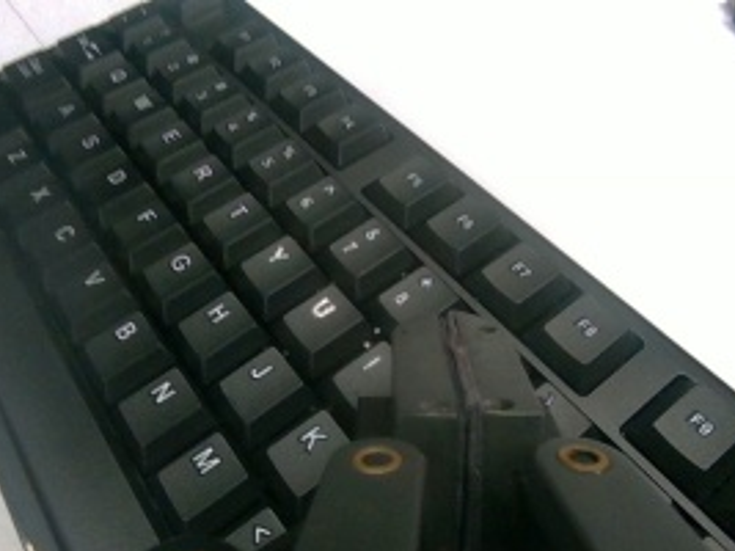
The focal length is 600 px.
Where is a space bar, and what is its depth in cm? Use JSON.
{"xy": [89, 502], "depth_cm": 11.5}
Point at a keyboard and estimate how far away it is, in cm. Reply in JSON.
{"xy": [185, 227], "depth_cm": 15.4}
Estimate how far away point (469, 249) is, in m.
0.138
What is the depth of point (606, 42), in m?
0.212
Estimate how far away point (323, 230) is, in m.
0.145
